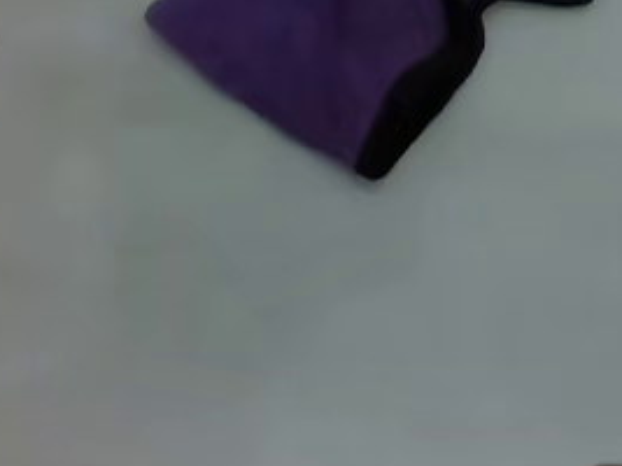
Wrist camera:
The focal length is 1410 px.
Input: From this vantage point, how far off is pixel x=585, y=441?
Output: 48.9 centimeters
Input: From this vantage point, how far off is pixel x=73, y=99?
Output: 56.2 centimeters
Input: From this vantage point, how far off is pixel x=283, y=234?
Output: 53.0 centimeters
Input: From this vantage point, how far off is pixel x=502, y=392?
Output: 49.8 centimeters
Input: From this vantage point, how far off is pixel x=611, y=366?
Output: 50.2 centimeters
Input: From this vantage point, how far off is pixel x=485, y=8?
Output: 57.8 centimeters
